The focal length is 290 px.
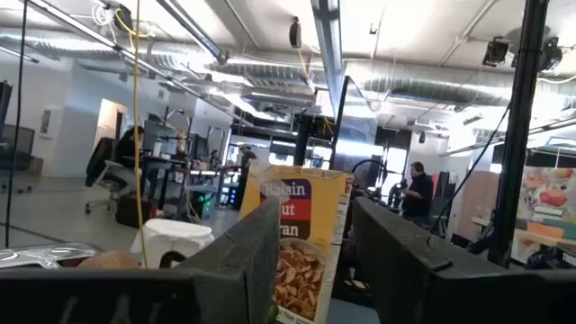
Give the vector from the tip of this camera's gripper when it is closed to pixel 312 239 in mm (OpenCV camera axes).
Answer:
(27, 106, 378)

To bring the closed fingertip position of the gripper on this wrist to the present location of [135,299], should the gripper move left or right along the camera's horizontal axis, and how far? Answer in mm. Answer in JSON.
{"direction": "left", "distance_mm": 29}

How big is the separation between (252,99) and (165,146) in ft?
6.00

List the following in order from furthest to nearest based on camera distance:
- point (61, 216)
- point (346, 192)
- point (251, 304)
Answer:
point (61, 216) > point (346, 192) > point (251, 304)

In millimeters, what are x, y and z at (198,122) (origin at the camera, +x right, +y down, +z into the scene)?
(-1668, -767, 5283)

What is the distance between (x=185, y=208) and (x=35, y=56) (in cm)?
363.2

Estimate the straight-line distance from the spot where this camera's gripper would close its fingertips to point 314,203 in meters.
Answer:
0.39

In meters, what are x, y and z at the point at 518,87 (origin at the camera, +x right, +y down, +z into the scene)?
(0.590, -0.200, 0.745)

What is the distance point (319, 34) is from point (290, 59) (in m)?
2.12

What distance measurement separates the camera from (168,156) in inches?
171.80

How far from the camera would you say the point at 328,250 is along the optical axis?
18.87 inches

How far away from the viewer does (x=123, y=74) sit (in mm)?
5204

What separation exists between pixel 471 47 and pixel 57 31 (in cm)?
598.0

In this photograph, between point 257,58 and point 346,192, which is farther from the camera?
point 257,58

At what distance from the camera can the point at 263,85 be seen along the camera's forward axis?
202.62 inches

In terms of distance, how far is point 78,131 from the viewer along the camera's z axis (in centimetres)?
487.8

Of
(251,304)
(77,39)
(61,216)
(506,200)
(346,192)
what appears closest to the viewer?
(251,304)

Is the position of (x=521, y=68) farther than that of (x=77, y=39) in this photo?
No

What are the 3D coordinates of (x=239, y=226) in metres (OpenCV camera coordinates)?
(-0.014, 0.017, 0.080)

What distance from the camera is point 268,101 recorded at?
5410 mm

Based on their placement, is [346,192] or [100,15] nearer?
[346,192]

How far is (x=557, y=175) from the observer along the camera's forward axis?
10.178 feet

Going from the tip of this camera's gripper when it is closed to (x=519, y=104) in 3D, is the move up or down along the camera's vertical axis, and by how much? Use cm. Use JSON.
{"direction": "up", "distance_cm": 17.3}

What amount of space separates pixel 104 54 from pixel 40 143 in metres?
1.80

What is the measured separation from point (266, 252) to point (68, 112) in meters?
6.09

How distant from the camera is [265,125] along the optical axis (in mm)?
5434

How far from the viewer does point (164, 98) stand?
205.15 inches
